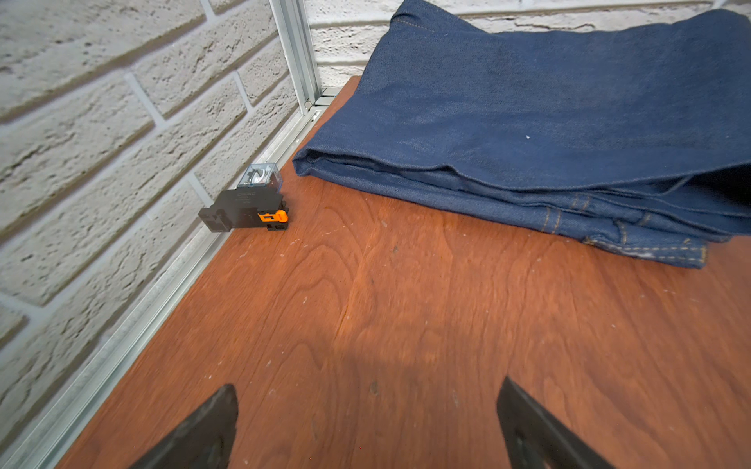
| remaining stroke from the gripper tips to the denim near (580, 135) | 17.9 cm |
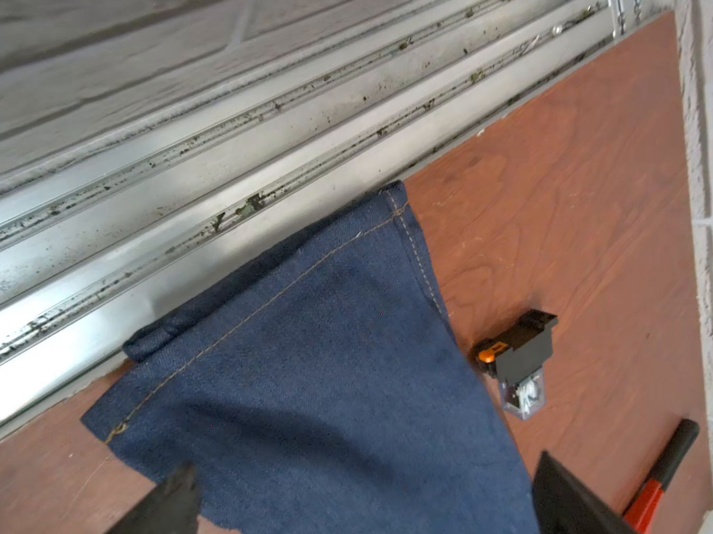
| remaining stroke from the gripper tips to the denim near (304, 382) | 8.7 cm |
